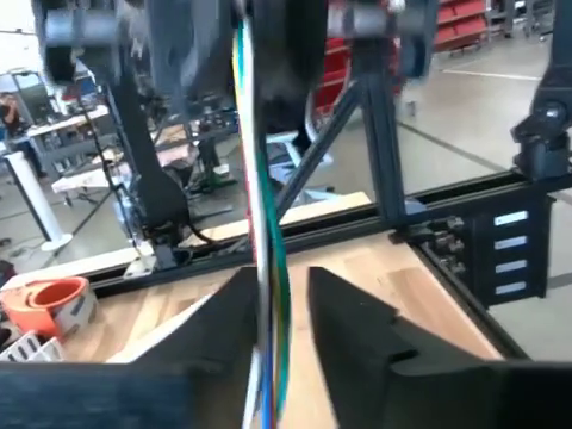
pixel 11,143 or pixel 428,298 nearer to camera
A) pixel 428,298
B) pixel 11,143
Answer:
A
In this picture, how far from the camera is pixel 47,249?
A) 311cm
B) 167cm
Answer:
A
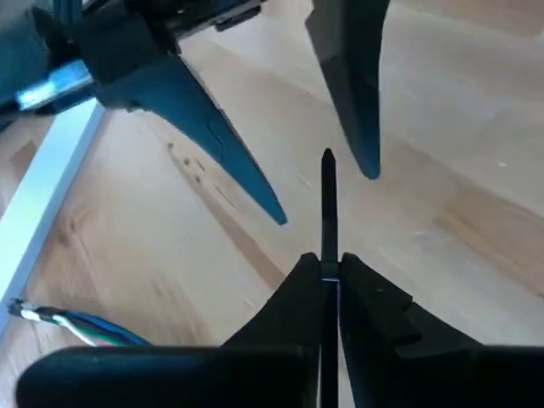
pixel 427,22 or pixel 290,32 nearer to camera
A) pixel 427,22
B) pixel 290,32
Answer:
A
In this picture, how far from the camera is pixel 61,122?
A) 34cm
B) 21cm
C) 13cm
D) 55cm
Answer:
A
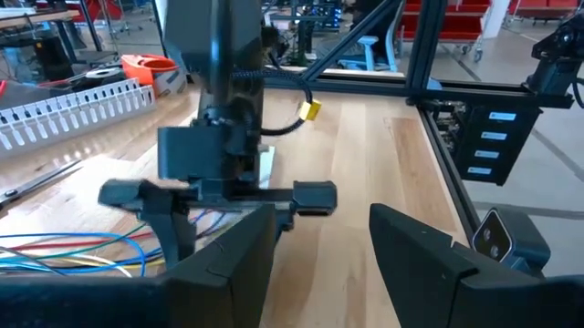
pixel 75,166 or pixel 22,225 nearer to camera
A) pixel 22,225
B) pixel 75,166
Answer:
A
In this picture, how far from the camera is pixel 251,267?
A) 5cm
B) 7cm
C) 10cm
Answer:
B
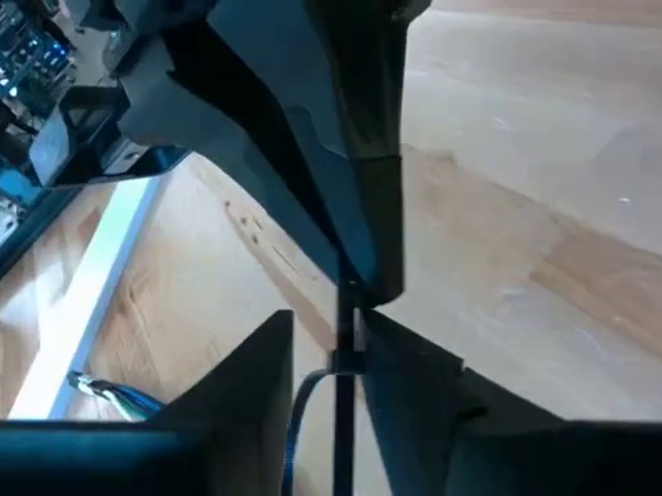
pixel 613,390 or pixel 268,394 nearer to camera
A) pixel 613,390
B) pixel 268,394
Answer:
B
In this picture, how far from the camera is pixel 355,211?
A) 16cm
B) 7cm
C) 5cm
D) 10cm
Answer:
D
